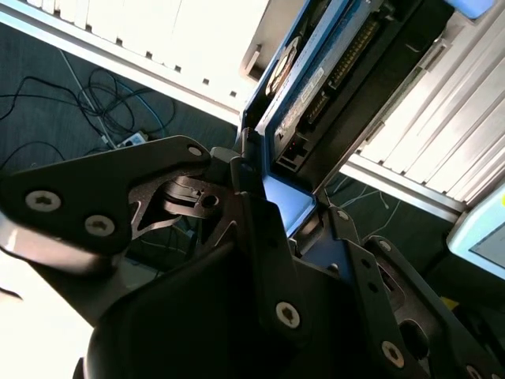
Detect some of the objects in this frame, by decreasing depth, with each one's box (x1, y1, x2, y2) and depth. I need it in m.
1. black cable: [418, 232, 451, 279]; 1.568 m
2. white power adapter: [118, 131, 148, 148]; 1.367 m
3. black cable: [78, 68, 176, 134]; 1.329 m
4. light blue device: [447, 182, 505, 280]; 0.488 m

